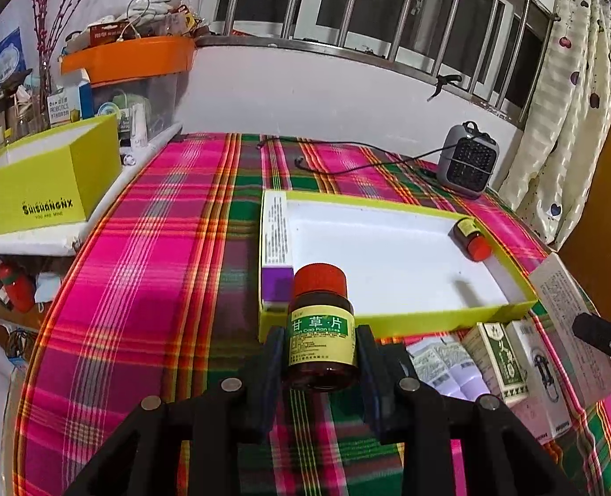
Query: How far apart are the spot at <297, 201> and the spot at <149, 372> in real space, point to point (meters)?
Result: approximately 0.208 m
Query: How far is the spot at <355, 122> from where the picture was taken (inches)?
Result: approximately 26.0 in
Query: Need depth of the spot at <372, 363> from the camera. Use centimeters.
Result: approximately 8.7 cm
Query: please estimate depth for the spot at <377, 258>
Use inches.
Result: approximately 10.3 in
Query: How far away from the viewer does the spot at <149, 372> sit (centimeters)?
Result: approximately 14.4 cm
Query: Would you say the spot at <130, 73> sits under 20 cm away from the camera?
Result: no
